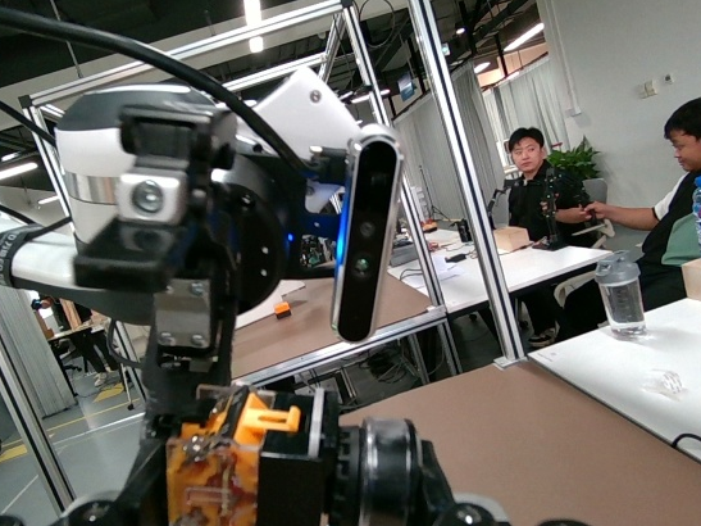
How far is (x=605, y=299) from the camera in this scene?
1.217m

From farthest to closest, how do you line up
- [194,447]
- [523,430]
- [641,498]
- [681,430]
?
[523,430], [681,430], [641,498], [194,447]

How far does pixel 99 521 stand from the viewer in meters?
0.103

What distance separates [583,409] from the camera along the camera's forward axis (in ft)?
3.113

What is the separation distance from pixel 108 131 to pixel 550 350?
1.238m

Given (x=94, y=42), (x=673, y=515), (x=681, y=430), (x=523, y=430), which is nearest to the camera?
(x=94, y=42)

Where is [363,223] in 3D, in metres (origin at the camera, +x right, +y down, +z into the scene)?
(0.005, -0.014, 0.186)

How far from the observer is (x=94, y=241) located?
131 mm

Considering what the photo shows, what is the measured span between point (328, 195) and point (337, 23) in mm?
1908

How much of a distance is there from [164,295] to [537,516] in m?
0.726

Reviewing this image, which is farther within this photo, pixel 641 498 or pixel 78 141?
pixel 641 498

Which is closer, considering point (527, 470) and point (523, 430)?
point (527, 470)

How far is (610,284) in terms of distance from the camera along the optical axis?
117.8 centimetres

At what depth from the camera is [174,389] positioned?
0.612ft

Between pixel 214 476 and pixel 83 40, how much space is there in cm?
15.8

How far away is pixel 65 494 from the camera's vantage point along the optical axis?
3.718ft

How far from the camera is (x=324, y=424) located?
13.0 centimetres

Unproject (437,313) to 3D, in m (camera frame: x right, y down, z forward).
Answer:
(0.329, 0.193, 1.895)

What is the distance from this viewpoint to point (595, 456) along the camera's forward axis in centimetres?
80.9

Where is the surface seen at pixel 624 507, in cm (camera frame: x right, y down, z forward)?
(38.1, 34.0, 68.5)

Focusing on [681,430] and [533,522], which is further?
[681,430]

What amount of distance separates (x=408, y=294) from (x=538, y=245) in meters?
0.708

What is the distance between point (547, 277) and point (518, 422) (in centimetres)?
114.3
